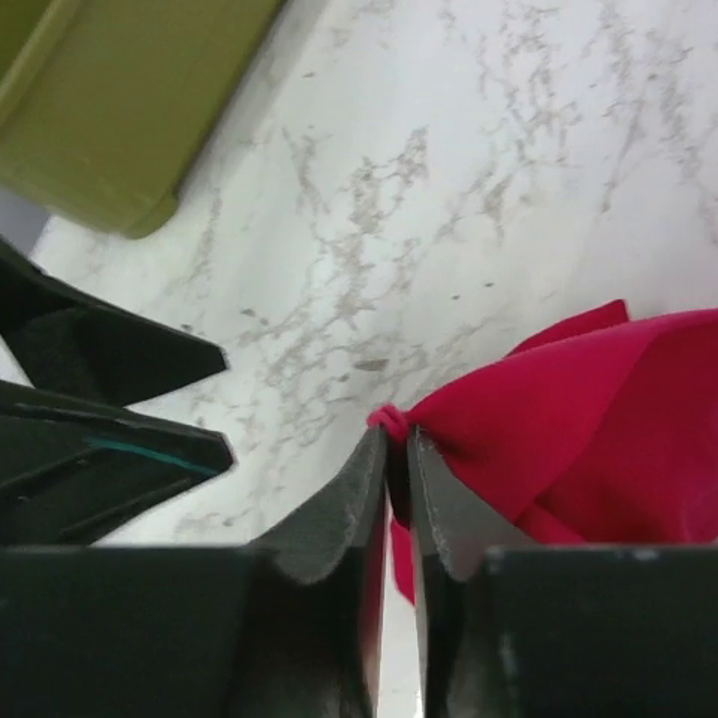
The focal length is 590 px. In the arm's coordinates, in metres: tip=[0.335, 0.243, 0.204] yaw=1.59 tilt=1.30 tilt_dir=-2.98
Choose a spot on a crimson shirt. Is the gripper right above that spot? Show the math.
Crimson shirt: pixel (646, 434)
Spot straight below the gripper: (396, 442)
Gap right in the picture ≈ 0.052 m
Gap up in the picture ≈ 0.031 m
Picture right, in the arm's axes = (cos(yaw), sin(yaw)) = (cos(1.59), sin(1.59)) = (-0.019, 1.000)
Picture up, in the arm's axes = (-sin(yaw), cos(yaw)) = (-1.000, -0.019)
Move = gap right × picture right + gap up × picture up = 0.052 × (-0.019, 1.000) + 0.031 × (-1.000, -0.019) = (-0.032, 0.051) m
New position = tip + move = (0.335, 0.243) + (-0.032, 0.051) = (0.303, 0.294) m
Length of the move = √((-0.032)² + 0.051²) = 0.060 m
Lined up (within 0.02 m)? 0.060 ≥ 0.02, so no
